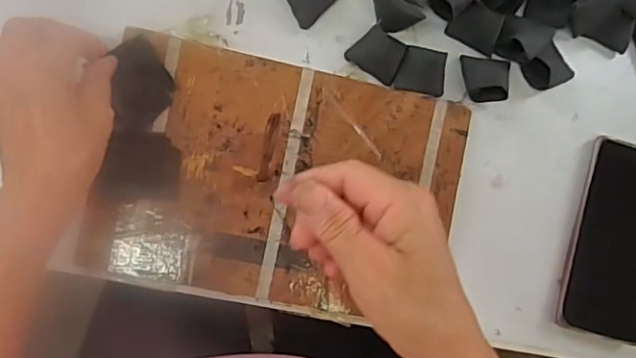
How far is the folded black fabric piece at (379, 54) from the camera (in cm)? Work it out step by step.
Opposite edges: (346, 50), (393, 81)
True span ~ 4.5 cm
Apparent span = sqrt((393 - 346)**2 + (81 - 50)**2) = 56 px
Focal length ~ 540 px
Depth = focal length * true span / apparent span = 540 * 4.5 / 56 = 43.4 cm
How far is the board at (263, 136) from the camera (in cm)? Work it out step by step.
Opposite edges: (107, 150), (451, 223)
True span ~ 26.7 cm
Apparent span = sqrt((451 - 107)**2 + (223 - 150)**2) = 352 px
Depth = focal length * true span / apparent span = 540 * 26.7 / 352 = 41.0 cm
